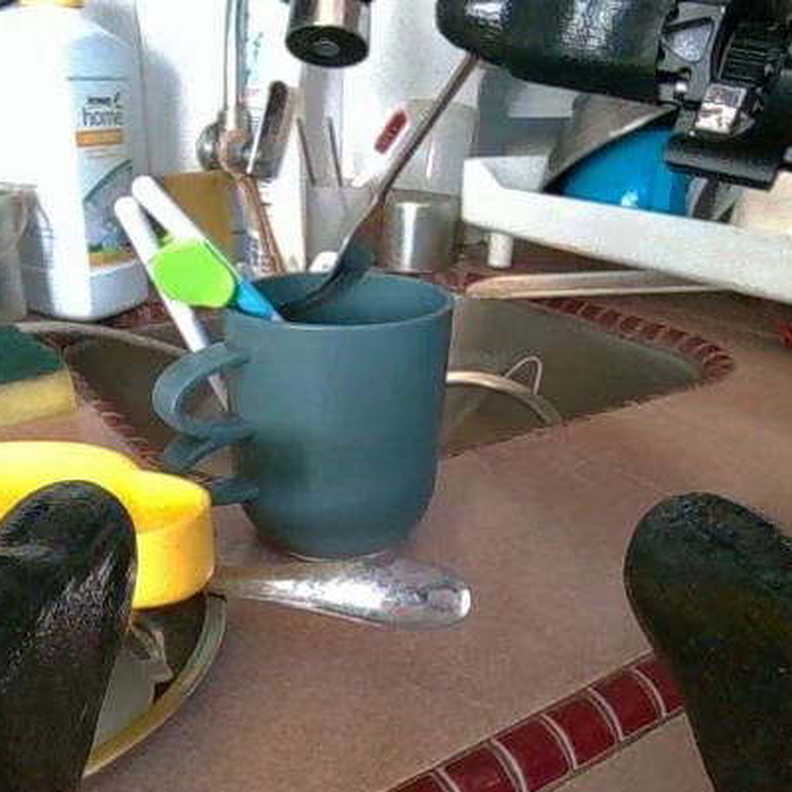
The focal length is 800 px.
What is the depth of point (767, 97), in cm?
18.4
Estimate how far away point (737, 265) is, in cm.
53.6
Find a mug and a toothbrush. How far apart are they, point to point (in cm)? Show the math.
Mug: at (336, 390), depth ≈ 25.8 cm
Toothbrush: at (131, 216), depth ≈ 25.5 cm
Gap in the image plane ≈ 8.6 cm
Depth gap = 25.8 - 25.5 = 0.3 cm
Total distance = sqrt(gap in the image plane^2 + depth gap^2) = sqrt(8.6^2 + 0.3^2) = 8.6 cm
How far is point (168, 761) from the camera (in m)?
0.212
